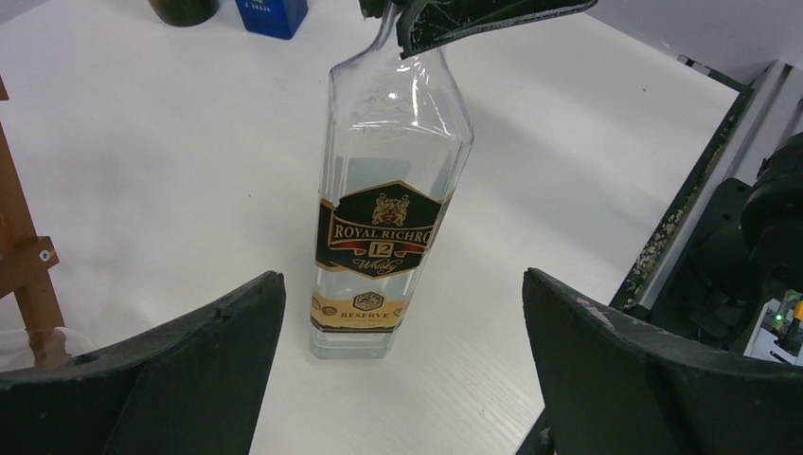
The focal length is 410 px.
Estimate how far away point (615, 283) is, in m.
0.355
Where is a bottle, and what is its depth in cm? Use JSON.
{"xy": [400, 136], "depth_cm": 17.2}
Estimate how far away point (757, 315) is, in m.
0.334
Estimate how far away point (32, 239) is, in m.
0.262
